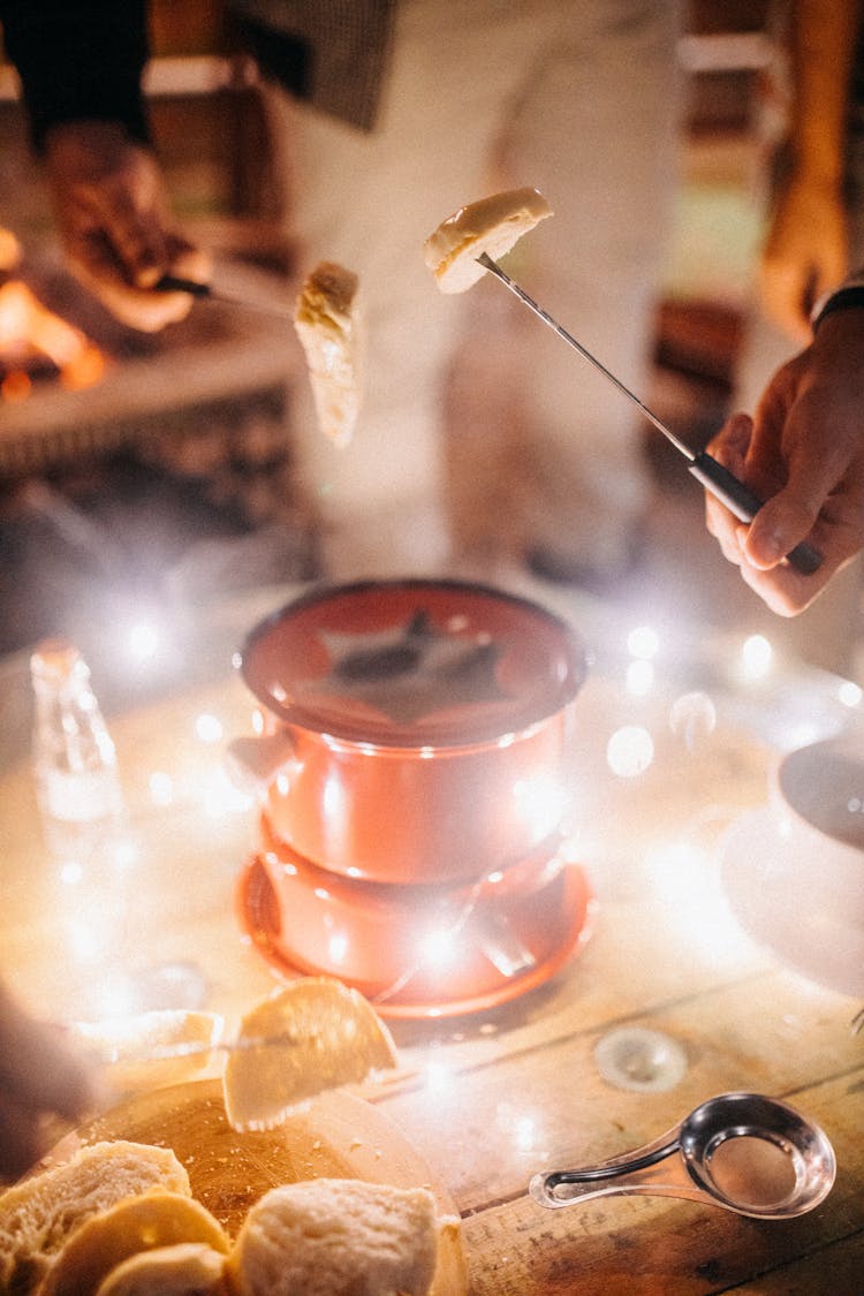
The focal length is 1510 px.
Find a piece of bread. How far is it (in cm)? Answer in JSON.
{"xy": [332, 346], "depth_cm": 77.3}
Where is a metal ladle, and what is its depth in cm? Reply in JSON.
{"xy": [715, 1162], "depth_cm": 65.8}
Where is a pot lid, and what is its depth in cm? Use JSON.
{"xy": [414, 662], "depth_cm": 78.7}
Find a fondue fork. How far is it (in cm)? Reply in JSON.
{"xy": [695, 457], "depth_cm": 70.8}
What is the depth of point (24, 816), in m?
0.861
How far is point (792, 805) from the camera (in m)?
0.735
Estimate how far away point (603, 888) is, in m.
0.816
